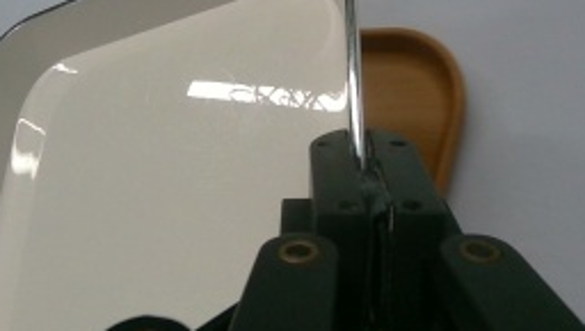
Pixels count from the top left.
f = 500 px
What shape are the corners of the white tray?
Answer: The corners of the white tray are rounded.
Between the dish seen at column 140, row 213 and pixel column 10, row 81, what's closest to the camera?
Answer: dish seen at column 140, row 213
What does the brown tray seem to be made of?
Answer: The brown tray seems to be made of wood.
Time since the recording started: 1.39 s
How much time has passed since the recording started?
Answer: 1.39 seconds have passed since the recording started.
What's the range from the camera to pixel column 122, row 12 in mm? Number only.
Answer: 196
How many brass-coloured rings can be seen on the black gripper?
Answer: There are two brass-coloured rings on the gripper.
